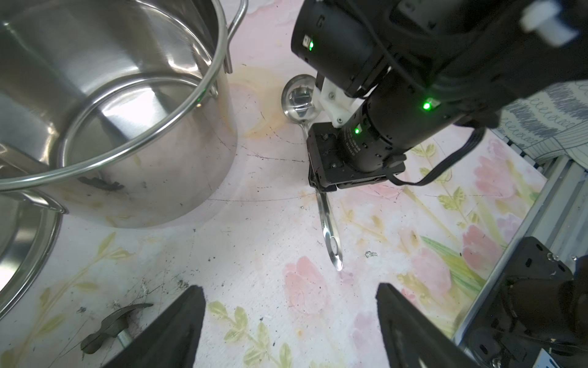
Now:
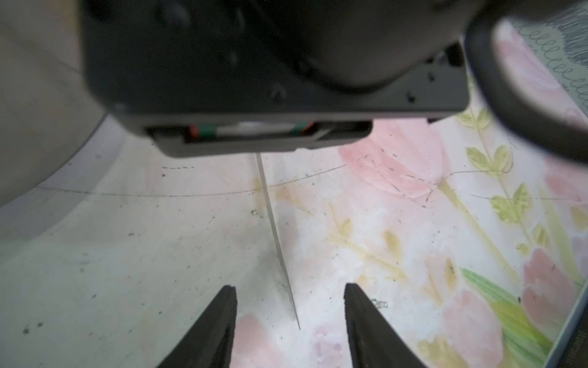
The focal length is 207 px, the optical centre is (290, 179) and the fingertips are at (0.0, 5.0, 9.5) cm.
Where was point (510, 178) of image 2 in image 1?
[450, 184]
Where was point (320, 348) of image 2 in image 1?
[341, 274]
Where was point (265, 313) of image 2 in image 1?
[312, 256]
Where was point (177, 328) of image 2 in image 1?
[271, 261]
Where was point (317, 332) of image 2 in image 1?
[339, 266]
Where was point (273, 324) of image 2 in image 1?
[316, 261]
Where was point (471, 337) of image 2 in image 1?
[429, 274]
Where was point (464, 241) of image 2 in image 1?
[421, 220]
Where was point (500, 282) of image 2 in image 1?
[447, 244]
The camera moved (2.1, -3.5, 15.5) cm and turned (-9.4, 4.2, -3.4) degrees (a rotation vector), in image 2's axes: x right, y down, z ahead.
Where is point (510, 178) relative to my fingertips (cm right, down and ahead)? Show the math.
Match in image 1: (450, 184)
Lens distortion: small
With the camera's turn undone = (450, 184) rotated by (9.4, -4.2, 3.4) degrees = (428, 159)
Disparity in x = 428 - 510 = -82 px
Pixels from centre = 428 - 290 = 138 px
Depth = (focal length * move right - pixels from centre * move ahead) / disparity = (207 * 2.1 - 138 * 15.5) / (-82) = (434.7 - 2139) / (-82) = -1704.3 / (-82) = 20.8 cm
Right of the camera: about 22.3 cm
Down from the camera: about -0.1 cm
From the fingertips = (right, down, depth) - fingertips = (22.3, -0.1, 20.8) - (0.0, 5.0, 9.5) = (22.3, -5.1, 11.3) cm
Is that point where the fingertips would close? no
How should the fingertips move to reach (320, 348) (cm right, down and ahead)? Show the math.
Match in image 1: (341, 274)
Lens distortion: small
With the camera's turn undone = (341, 274) rotated by (9.4, -4.2, 3.4) degrees = (318, 237)
Disparity in y = 237 - 348 = -111 px
Pixels from centre = 237 - 179 = 58 px
Depth = (focal length * move down - pixels from centre * move ahead) / disparity = (207 * (-3.5) - 58 * 15.5) / (-111) = (-724.5 - 899) / (-111) = -1623.5 / (-111) = 14.6 cm
Right of the camera: about 2.2 cm
Down from the camera: about 11.2 cm
From the fingertips = (right, down, depth) - fingertips = (2.2, 11.2, 14.6) - (0.0, 5.0, 9.5) = (2.2, 6.2, 5.1) cm
Is that point where the fingertips would close? no
